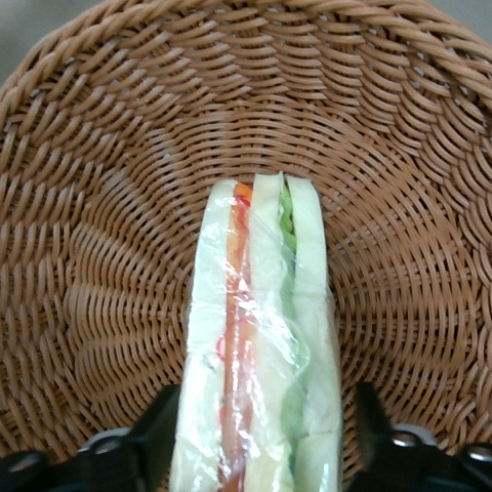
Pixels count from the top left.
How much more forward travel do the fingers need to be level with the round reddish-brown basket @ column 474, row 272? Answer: 3.0 centimeters
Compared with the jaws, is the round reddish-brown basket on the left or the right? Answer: Right
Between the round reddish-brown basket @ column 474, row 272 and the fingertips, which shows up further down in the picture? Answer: The fingertips
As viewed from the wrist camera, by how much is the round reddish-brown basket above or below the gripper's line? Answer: Up by 3.8 centimeters
